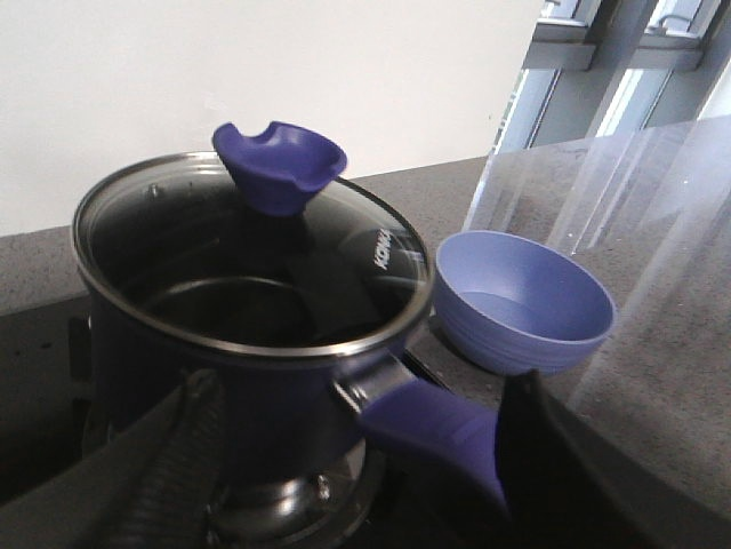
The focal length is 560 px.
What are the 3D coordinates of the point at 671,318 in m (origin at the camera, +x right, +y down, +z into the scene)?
(0.313, 0.068, 0.584)

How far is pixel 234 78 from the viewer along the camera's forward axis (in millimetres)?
522

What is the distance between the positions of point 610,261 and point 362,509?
475mm

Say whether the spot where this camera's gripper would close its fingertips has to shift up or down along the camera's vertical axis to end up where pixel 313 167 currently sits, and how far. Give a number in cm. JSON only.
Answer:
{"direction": "up", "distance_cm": 7.2}

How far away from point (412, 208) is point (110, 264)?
0.458 metres

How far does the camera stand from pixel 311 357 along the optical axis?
0.209 meters

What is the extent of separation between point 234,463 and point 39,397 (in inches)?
6.79

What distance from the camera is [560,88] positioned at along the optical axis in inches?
66.54

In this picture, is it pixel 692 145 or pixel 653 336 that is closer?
pixel 653 336

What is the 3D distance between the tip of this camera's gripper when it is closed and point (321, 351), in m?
0.097

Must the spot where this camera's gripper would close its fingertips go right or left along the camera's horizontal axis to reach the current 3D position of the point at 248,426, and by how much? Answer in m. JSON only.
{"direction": "left", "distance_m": 0.046}

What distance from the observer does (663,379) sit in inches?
19.47

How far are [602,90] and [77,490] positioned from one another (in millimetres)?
1785

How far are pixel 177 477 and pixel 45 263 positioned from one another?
41.5 centimetres

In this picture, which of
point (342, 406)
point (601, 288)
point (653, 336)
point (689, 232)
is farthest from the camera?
point (689, 232)

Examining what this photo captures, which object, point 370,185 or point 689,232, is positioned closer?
point 370,185

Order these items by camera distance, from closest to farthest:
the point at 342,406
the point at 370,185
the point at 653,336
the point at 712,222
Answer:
the point at 342,406 → the point at 653,336 → the point at 370,185 → the point at 712,222

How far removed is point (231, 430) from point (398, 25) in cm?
51.7

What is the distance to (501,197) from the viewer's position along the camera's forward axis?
74.8 centimetres

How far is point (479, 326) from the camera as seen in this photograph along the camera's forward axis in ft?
1.373

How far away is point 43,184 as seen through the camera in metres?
0.457

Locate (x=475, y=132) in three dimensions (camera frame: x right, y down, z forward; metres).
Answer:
(0.163, -0.178, 0.838)

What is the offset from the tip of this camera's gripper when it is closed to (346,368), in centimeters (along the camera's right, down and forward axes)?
(-0.7, 1.3, 10.6)

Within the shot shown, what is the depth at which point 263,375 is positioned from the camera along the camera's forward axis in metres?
0.211

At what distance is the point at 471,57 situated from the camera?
0.734 metres

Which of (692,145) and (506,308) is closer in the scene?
(506,308)

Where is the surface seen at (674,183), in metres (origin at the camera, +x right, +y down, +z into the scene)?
(0.519, -0.115, 0.957)
